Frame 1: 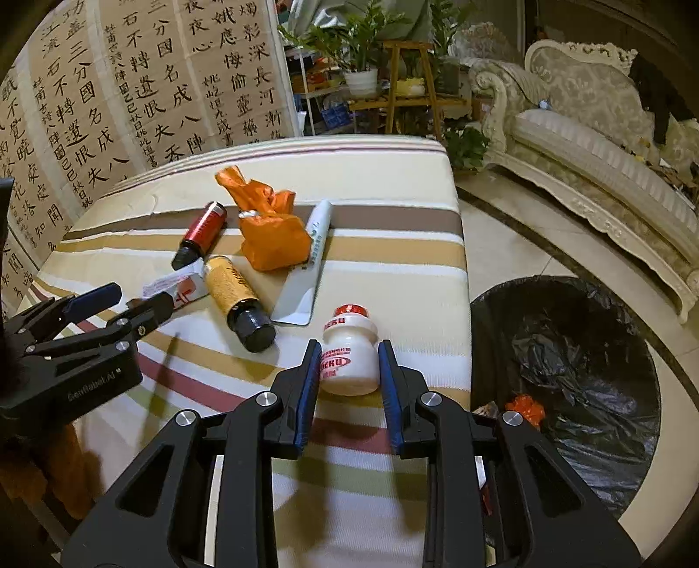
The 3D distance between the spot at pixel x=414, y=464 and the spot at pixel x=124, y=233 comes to 0.384 m.
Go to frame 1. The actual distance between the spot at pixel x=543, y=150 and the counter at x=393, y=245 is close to 1.382 m.
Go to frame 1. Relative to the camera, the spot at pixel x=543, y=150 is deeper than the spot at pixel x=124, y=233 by 0.718 m.
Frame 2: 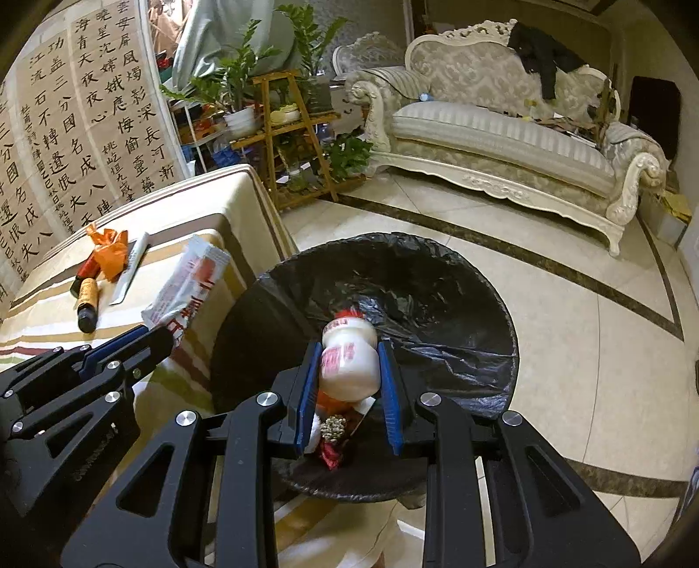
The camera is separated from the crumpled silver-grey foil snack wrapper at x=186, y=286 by 0.132 m.
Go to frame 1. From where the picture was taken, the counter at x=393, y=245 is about 0.178 m away.
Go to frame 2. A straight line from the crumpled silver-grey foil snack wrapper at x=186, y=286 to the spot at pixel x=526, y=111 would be 1.893 m long.
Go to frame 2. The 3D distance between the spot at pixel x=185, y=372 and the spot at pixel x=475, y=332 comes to 0.253 m.
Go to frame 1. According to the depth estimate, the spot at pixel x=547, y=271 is 0.903 m from the camera.
